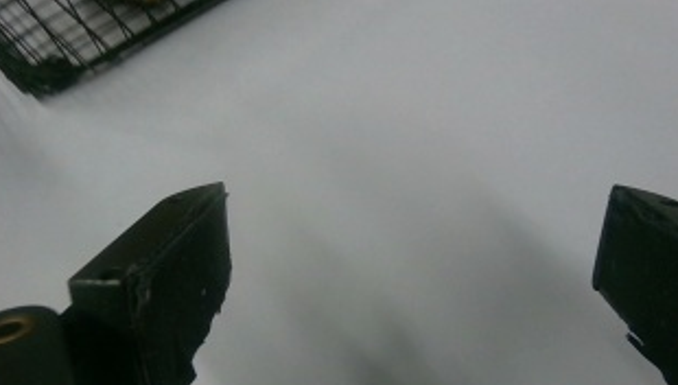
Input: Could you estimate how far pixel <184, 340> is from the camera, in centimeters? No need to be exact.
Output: 8 centimeters.
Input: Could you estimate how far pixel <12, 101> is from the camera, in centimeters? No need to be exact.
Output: 21 centimeters.
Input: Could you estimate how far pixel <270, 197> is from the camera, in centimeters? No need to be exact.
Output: 18 centimeters.
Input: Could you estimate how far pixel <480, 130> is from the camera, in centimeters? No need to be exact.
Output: 19 centimeters.
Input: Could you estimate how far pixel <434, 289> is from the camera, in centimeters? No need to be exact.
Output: 16 centimeters.
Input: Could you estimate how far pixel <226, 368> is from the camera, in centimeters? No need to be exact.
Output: 15 centimeters.
